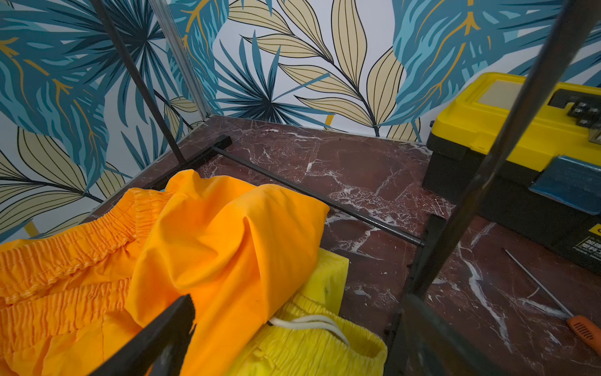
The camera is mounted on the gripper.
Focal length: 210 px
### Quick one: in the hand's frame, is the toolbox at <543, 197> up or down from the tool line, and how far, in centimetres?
down 6.0

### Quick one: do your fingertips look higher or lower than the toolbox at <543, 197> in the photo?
lower

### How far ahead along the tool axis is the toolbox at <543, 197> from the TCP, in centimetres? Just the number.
19.9

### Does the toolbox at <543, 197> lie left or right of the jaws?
right

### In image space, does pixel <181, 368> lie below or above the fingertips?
below

